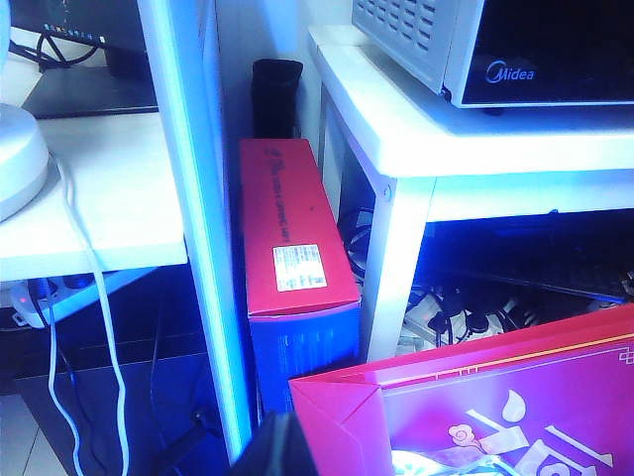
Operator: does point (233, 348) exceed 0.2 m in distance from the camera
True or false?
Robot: True.
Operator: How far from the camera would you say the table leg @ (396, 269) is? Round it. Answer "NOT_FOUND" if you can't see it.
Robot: 0.47 m.
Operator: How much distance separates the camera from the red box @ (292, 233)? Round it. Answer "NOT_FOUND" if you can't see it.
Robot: 0.52 m.
